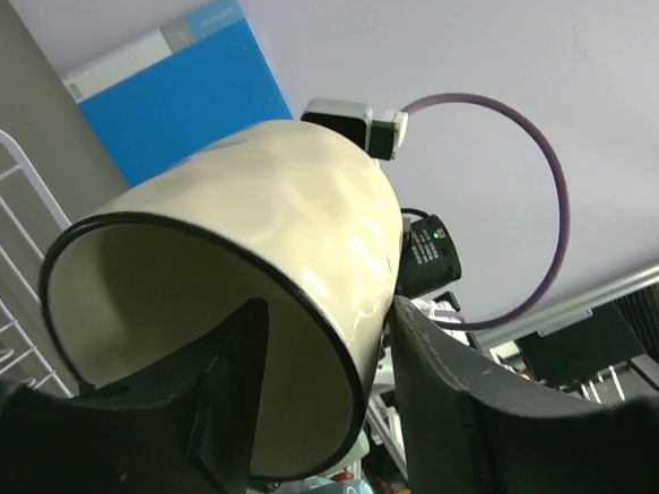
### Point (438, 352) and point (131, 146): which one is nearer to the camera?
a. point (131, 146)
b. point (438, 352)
b.

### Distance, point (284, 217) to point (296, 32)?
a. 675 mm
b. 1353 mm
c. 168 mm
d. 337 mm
a.

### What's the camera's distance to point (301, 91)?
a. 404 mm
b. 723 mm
b.

